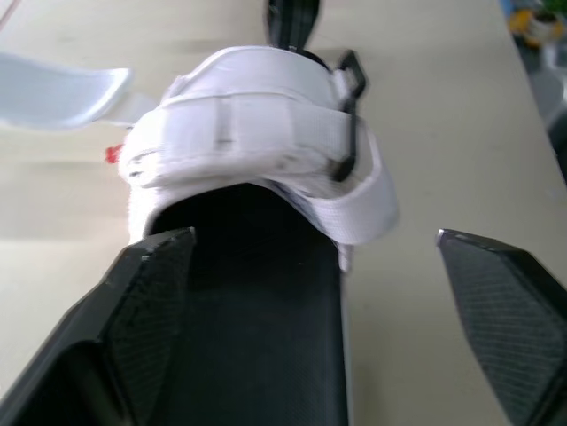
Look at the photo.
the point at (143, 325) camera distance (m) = 0.066
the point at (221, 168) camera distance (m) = 0.102
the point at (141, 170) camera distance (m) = 0.108
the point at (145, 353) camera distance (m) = 0.066
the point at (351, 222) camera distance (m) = 0.115
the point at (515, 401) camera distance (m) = 0.068
